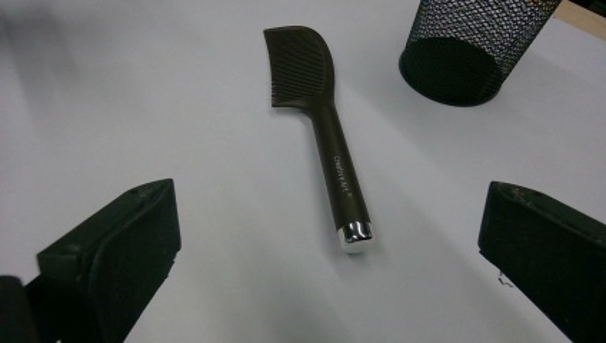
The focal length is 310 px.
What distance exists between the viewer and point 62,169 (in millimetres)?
197

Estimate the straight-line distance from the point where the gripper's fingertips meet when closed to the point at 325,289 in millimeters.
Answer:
71

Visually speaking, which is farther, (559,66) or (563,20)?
(563,20)

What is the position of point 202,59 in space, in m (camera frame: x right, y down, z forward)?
(-0.084, -0.096, 0.262)

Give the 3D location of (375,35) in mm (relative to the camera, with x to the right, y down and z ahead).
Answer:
(69, -128, 289)

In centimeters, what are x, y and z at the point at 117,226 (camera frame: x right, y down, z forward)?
(-3.7, 1.1, 6.1)

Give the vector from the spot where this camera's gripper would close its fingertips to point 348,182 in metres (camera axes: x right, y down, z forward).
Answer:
(0.016, -0.003, 0.059)

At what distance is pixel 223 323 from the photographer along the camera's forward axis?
0.150m

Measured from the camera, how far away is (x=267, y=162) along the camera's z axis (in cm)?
20.5

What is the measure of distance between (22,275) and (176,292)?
81 millimetres

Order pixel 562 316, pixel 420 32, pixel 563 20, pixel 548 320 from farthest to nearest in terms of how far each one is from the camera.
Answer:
pixel 563 20
pixel 420 32
pixel 548 320
pixel 562 316

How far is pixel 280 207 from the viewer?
7.32 inches

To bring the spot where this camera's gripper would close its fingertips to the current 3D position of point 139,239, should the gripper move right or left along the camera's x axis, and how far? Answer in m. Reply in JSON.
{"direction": "left", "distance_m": 0.044}

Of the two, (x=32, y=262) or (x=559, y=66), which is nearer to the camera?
(x=32, y=262)

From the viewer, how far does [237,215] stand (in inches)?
7.17

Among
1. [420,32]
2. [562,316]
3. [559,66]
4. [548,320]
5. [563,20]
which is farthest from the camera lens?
[563,20]

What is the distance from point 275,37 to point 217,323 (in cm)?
23.3

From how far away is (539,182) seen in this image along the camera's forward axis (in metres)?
0.201

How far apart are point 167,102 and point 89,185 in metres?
0.080

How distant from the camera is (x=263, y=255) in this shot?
16.9 centimetres

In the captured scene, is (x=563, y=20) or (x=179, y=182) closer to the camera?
(x=179, y=182)

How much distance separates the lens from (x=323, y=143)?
193 mm

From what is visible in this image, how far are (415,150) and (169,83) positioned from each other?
19.3cm

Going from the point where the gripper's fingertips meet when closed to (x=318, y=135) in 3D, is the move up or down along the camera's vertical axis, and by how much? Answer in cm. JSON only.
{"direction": "up", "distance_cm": 3.2}

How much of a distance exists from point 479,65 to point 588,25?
9.66 inches

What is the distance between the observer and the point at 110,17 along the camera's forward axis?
292mm

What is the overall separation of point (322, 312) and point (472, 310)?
0.251 ft
